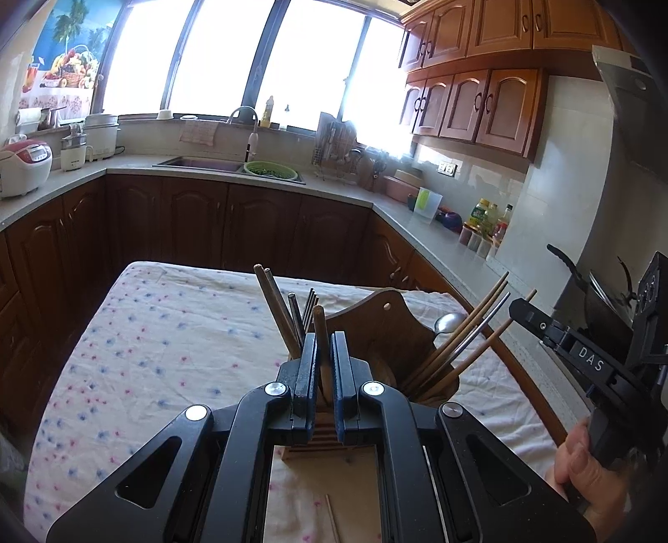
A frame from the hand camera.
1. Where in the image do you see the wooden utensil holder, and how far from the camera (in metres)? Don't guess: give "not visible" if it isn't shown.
<378, 334>, 0.221 meters
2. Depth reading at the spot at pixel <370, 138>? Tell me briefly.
1.728 meters.
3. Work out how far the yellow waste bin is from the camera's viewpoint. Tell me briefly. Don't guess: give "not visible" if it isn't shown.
not visible
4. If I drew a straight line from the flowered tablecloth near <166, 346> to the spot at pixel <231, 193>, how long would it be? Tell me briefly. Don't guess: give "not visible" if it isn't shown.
Estimated: 0.965 meters.
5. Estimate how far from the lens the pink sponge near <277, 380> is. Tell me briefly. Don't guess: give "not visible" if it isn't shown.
not visible
